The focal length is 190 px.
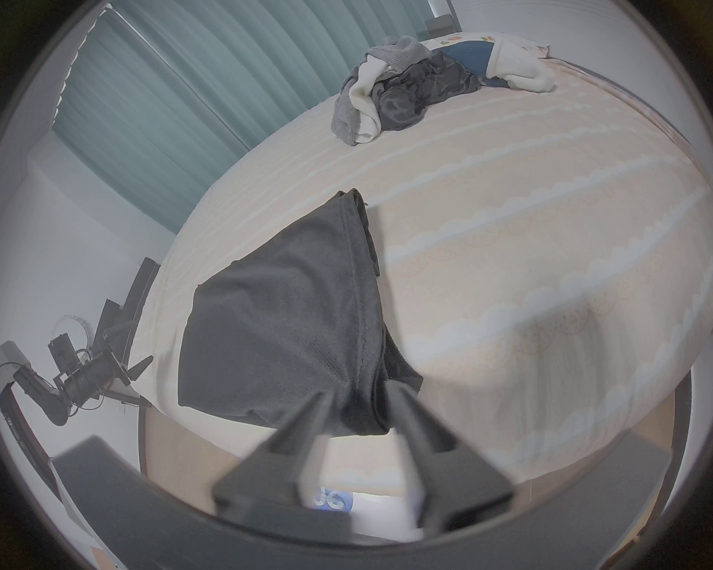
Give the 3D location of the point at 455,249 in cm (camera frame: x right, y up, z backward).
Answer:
(7.2, 2.6, -13.0)

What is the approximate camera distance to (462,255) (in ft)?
0.414

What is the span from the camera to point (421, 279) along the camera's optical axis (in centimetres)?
13.3

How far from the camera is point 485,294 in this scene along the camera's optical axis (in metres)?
0.108

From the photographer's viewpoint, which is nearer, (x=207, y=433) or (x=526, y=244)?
(x=526, y=244)

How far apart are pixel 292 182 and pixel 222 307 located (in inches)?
9.64

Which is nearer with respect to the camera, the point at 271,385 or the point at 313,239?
the point at 271,385

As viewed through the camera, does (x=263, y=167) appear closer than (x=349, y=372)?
No

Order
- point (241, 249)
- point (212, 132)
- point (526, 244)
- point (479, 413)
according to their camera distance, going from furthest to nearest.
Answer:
point (212, 132) > point (241, 249) > point (526, 244) > point (479, 413)

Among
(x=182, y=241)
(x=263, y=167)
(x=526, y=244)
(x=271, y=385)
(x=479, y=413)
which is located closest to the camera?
(x=479, y=413)

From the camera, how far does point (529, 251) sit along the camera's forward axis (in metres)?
0.103

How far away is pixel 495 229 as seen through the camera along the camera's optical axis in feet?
0.400

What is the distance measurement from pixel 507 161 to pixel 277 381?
30.2 centimetres

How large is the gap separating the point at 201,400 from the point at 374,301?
27.1 centimetres

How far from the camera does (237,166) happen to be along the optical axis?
950 millimetres

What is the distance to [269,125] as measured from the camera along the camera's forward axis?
1152 millimetres

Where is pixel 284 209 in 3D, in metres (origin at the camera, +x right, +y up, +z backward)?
(-0.113, 0.119, -0.280)

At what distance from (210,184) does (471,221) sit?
2.243m

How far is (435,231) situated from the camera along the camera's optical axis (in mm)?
145

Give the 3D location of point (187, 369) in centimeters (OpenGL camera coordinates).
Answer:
(-26.4, -13.1, -22.6)

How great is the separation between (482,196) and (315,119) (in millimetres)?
749

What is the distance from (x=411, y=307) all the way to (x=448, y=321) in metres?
0.026

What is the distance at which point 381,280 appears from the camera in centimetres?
14.8
